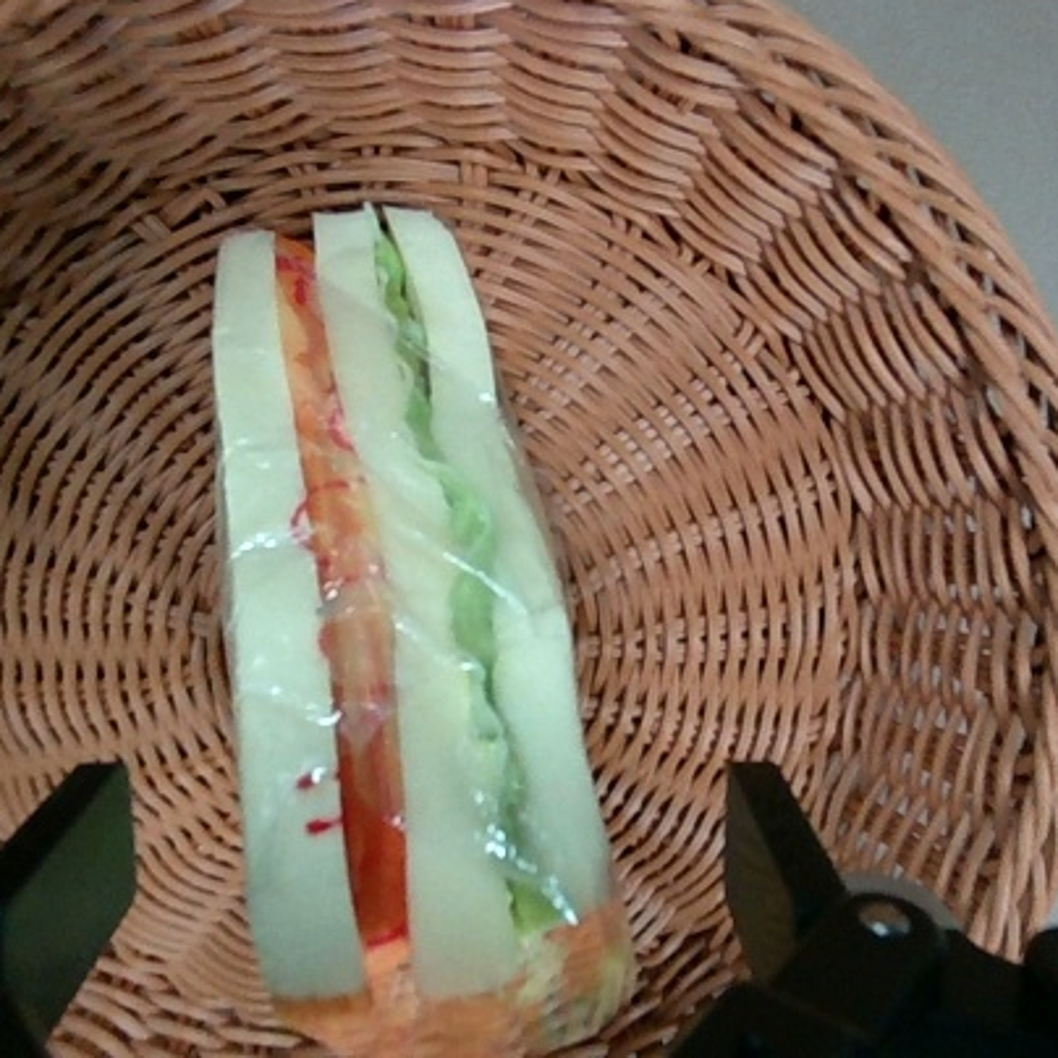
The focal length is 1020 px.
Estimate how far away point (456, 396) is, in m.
0.179
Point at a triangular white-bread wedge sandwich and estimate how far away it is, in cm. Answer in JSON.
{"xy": [428, 855], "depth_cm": 13.1}
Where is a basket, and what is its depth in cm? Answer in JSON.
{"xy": [794, 388], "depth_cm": 22.6}
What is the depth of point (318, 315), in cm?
18.6
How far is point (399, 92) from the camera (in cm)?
20.3
